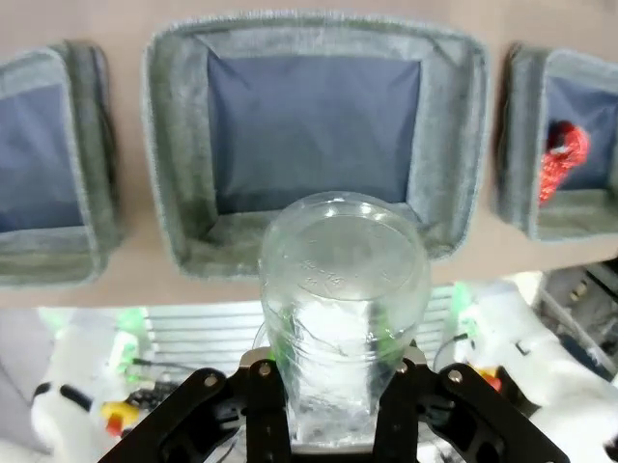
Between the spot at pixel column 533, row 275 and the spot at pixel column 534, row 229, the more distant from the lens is the spot at pixel column 533, row 275.
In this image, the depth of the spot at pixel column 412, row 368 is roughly 10.5 centimetres.
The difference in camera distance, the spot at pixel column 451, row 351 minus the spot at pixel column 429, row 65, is 40.2 centimetres.
